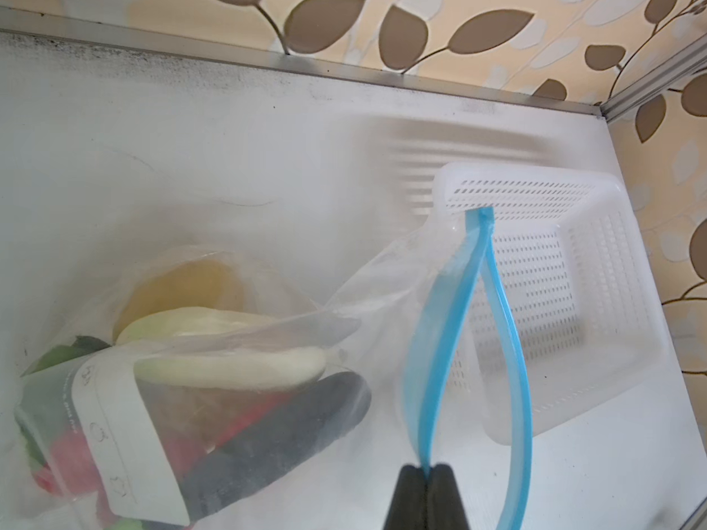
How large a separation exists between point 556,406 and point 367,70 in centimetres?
45.5

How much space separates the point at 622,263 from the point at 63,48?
662 millimetres

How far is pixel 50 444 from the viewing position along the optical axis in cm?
24.8

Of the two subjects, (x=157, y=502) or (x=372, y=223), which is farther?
(x=372, y=223)

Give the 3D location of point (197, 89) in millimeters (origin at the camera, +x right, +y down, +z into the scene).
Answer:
(-148, -162, 413)

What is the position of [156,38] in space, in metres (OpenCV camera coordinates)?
(-0.188, -0.210, 0.423)

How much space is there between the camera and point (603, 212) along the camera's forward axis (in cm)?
50.2

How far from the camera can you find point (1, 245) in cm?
33.3

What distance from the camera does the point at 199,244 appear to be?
1.242ft

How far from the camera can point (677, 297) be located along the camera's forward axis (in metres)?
0.654

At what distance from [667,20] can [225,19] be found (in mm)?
633

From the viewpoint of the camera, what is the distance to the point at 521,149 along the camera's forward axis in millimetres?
575

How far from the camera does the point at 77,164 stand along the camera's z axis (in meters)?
0.363

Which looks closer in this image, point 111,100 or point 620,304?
point 111,100

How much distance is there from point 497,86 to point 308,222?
421 millimetres

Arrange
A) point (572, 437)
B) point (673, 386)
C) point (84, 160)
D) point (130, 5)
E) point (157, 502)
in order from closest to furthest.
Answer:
point (157, 502) → point (84, 160) → point (130, 5) → point (572, 437) → point (673, 386)

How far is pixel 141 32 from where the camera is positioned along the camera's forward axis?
420mm

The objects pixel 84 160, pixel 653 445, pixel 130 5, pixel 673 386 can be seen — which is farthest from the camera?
pixel 673 386

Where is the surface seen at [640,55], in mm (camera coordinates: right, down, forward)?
(503, -346, 580)

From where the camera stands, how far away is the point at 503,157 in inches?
21.83

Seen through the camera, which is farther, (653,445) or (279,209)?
(653,445)

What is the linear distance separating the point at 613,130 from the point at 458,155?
0.498m

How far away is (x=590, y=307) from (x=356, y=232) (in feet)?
1.256
